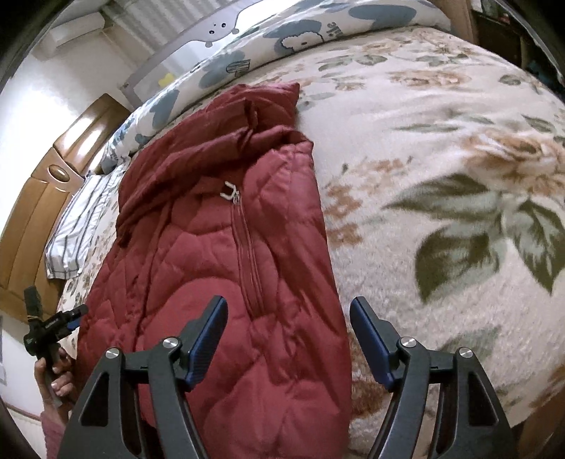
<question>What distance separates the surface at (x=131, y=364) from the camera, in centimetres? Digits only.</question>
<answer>6.0</answer>
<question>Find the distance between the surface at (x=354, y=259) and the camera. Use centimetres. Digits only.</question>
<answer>16.2</answer>
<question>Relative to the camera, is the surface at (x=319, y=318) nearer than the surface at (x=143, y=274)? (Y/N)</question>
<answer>Y</answer>
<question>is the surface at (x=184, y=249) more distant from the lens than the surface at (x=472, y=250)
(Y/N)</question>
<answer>Y</answer>
